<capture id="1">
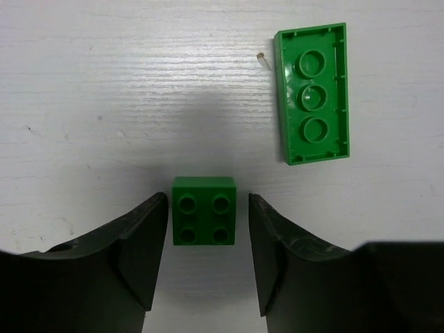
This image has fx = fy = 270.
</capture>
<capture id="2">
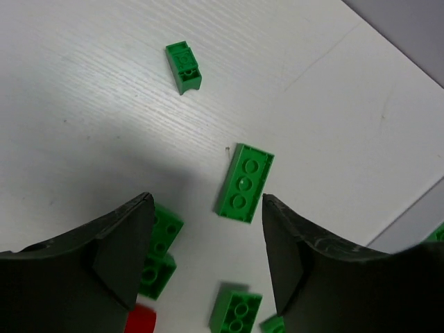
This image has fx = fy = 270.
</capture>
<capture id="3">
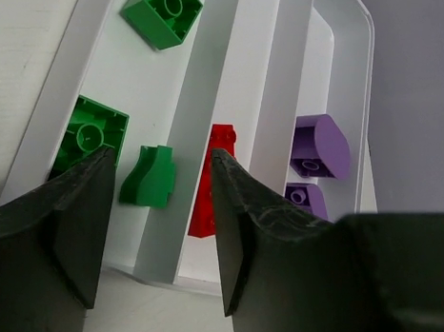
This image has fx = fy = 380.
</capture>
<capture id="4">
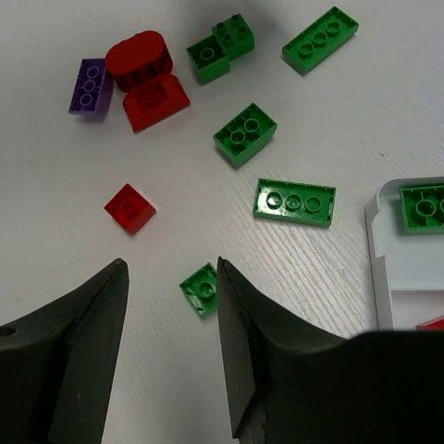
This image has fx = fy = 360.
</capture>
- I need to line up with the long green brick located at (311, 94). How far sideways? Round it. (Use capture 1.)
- Right by 2 inches.
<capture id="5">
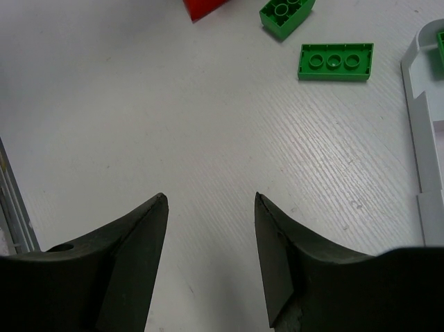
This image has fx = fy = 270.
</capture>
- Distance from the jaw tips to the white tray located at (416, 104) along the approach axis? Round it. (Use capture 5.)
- 4 inches.
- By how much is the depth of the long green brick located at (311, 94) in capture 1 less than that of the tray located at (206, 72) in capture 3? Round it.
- 3 inches.
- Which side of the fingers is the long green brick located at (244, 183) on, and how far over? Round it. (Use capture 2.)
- Right by 1 inch.
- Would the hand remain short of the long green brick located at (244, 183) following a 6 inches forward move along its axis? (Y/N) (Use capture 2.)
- N.
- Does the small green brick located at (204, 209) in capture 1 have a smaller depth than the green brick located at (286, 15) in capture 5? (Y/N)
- Y.
